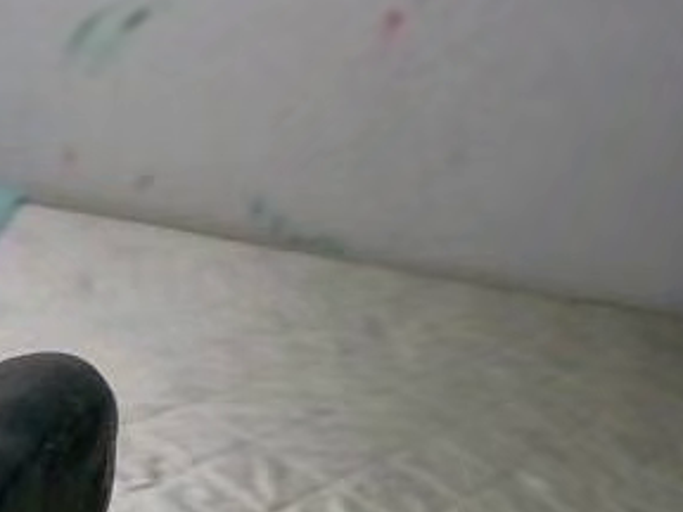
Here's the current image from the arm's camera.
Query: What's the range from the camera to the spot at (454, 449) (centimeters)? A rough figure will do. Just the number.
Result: 103
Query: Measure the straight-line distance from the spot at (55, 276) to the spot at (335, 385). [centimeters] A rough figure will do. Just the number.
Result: 39
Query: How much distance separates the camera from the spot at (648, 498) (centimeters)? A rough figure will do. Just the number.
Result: 102
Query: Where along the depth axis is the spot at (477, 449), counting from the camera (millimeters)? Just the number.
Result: 1045
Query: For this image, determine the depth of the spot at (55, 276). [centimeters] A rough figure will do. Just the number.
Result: 123
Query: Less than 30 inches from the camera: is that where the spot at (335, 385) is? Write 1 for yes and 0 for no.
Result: 0
